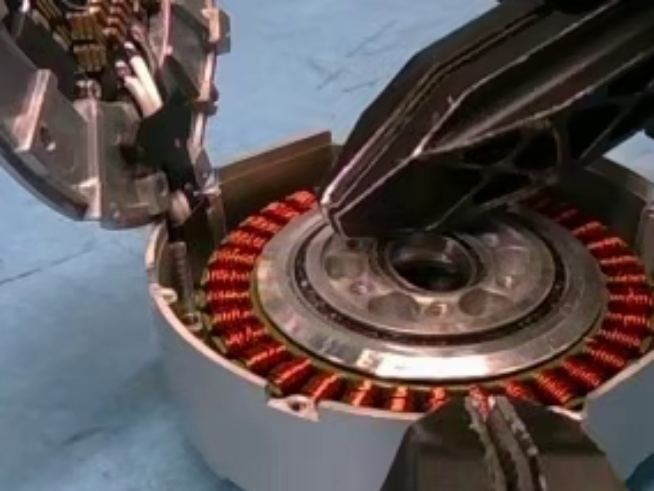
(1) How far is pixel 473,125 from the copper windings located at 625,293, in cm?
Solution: 3.8
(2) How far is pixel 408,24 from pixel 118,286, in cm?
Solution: 20.1
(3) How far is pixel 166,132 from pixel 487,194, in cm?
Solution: 5.6
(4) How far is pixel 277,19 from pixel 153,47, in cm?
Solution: 20.3
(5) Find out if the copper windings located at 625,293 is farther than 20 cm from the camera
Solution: No
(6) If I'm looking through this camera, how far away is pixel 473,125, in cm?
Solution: 14.9
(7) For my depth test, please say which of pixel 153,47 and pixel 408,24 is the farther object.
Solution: pixel 408,24
